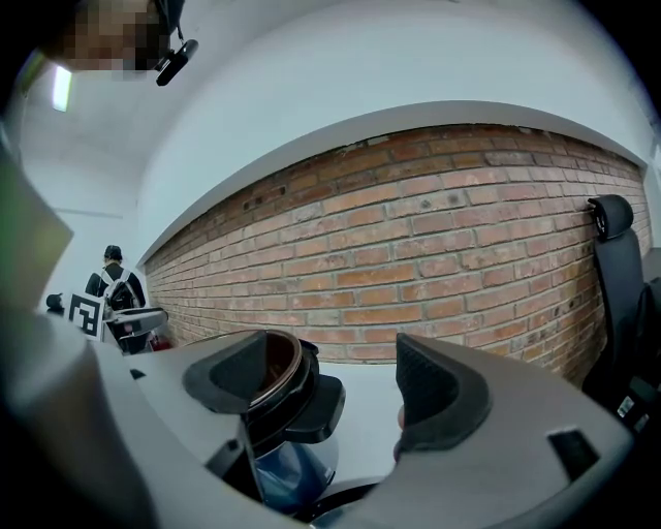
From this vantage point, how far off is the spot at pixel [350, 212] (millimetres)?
452 millimetres
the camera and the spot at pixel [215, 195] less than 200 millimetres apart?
no
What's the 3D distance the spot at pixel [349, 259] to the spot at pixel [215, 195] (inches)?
23.6 inches
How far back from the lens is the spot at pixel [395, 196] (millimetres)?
409 millimetres
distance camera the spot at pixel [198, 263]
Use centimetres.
73.3 centimetres
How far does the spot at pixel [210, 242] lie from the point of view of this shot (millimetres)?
688 millimetres
